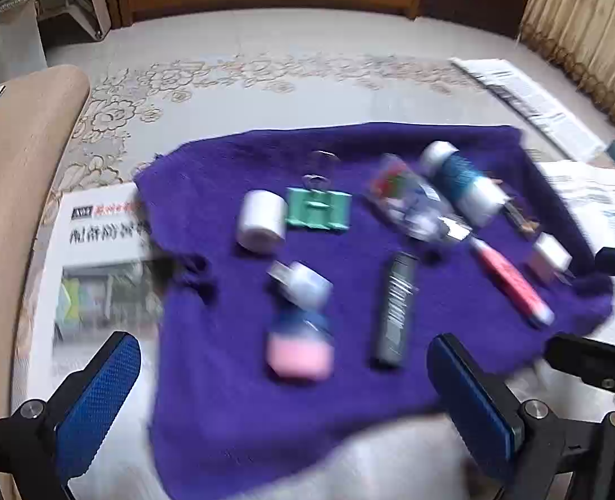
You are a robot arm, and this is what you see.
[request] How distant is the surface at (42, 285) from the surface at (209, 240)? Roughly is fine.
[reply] 0.14 meters
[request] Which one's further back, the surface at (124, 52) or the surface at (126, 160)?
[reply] The surface at (124, 52)
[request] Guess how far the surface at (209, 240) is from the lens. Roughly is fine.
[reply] 0.23 meters
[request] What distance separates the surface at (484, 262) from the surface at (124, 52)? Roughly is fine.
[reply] 1.68 meters
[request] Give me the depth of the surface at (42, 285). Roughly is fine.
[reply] 0.20 meters
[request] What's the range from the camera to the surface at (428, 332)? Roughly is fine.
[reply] 0.21 meters
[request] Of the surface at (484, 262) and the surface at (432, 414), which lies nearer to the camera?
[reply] The surface at (432, 414)
